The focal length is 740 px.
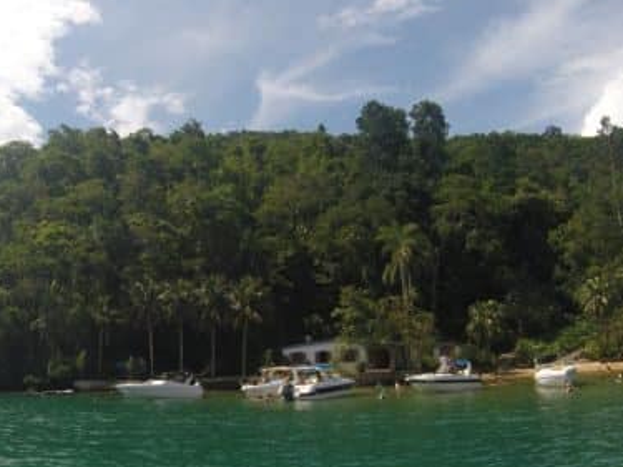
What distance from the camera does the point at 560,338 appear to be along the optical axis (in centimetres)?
7061

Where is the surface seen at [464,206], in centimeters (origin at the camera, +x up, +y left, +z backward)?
(278, -1609, -8267)

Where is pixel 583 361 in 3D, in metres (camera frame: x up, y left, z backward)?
(-10.66, -22.18, -64.51)

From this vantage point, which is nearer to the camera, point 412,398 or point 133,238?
point 412,398

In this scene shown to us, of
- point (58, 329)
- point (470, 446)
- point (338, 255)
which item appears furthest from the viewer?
point (338, 255)

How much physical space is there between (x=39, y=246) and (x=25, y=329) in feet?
27.9

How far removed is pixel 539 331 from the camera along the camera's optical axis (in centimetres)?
7475

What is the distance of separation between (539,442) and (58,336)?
47884mm

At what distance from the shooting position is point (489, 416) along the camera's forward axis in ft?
116

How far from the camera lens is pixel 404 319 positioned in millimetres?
63626

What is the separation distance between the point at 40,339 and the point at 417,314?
3370cm

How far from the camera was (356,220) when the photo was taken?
79.3 meters

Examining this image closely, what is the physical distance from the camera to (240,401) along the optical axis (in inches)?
1951

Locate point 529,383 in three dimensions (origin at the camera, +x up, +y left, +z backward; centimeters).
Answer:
(-1062, -1510, -5448)

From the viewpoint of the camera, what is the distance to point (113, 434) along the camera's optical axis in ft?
105

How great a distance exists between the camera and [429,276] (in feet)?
259

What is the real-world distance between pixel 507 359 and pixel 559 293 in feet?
53.7

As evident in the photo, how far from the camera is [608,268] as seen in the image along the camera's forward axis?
235 feet

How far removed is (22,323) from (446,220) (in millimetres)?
45280

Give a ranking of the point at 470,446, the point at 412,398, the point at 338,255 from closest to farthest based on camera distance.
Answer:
1. the point at 470,446
2. the point at 412,398
3. the point at 338,255

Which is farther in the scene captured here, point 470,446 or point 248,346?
point 248,346

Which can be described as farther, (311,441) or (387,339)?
(387,339)

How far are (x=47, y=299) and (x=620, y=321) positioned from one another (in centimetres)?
4877
